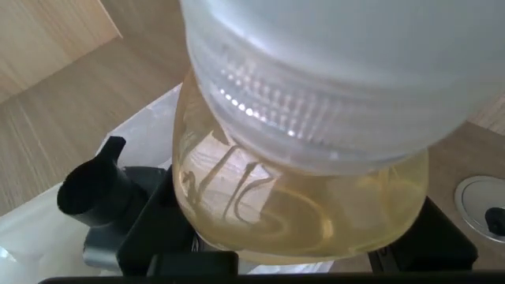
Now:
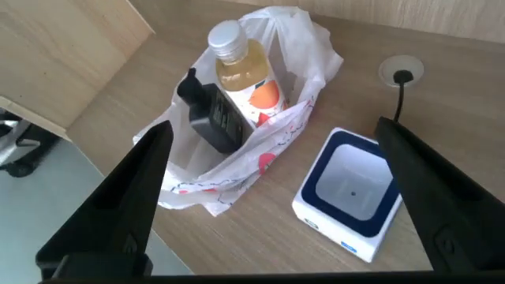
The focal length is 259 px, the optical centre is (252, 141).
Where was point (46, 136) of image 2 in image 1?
out of view
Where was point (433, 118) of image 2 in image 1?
out of view
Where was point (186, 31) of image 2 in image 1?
[166, 45]
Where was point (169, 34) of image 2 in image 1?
[141, 43]
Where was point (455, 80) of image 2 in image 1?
out of view
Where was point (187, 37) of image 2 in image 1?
[164, 54]
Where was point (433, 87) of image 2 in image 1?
out of view
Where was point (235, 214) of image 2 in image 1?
out of view
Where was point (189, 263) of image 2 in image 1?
out of view
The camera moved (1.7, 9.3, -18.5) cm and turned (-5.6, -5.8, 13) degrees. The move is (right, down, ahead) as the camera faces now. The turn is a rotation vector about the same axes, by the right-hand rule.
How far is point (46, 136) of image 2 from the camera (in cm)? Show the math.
Match in image 1: out of view, so can't triangulate
Estimated depth ≈ 165.8 cm
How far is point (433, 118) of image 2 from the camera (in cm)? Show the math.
Match in image 1: out of view, so can't triangulate
Estimated depth ≈ 33.8 cm
